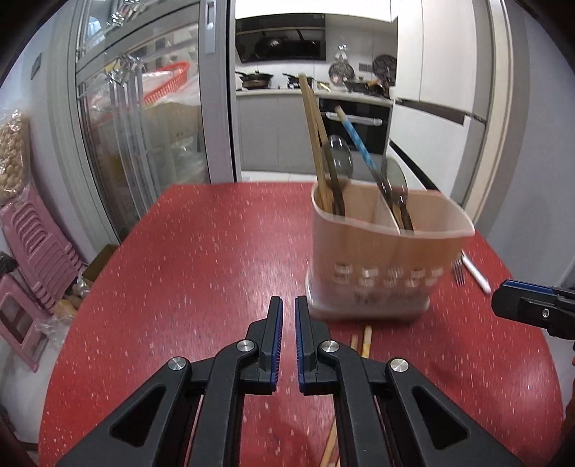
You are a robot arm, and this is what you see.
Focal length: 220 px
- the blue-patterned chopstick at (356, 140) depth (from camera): 19.9 cm
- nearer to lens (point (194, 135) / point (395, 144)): Point (194, 135)
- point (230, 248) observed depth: 33.6 cm
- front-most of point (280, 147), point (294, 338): Point (294, 338)
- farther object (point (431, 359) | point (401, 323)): Point (401, 323)
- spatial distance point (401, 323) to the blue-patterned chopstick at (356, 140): 21.2 cm
